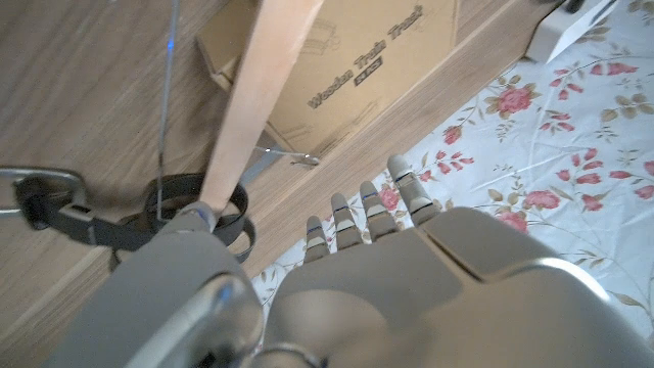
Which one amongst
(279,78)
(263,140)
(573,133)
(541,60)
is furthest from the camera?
(541,60)

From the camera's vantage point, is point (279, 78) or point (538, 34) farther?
point (538, 34)

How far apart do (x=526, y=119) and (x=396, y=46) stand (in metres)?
0.406

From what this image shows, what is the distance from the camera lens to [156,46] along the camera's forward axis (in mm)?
173

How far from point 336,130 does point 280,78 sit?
94 mm

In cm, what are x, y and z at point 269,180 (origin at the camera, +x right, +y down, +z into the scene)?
(-8.2, -1.3, 35.2)

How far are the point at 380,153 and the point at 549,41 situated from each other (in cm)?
35.7

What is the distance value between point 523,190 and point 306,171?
389 mm

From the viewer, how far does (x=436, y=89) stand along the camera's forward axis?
405 millimetres

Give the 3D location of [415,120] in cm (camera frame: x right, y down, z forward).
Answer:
(18.1, -12.4, 44.1)

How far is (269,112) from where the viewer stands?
0.572 feet

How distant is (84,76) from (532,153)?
2.017 ft

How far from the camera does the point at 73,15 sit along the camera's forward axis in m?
0.144

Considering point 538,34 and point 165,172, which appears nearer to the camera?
point 165,172

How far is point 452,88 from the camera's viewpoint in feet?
1.402

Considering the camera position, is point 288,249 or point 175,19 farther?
point 288,249

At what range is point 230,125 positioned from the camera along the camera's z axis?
0.170m

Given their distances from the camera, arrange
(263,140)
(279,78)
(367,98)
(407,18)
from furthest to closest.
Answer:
1. (263,140)
2. (367,98)
3. (407,18)
4. (279,78)

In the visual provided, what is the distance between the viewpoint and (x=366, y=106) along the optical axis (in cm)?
23.7

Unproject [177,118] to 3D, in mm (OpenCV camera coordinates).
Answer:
(-138, -63, 217)

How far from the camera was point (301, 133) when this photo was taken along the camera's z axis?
21.8 centimetres

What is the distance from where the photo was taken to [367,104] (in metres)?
0.235

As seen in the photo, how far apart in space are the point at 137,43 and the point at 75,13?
0.102 ft
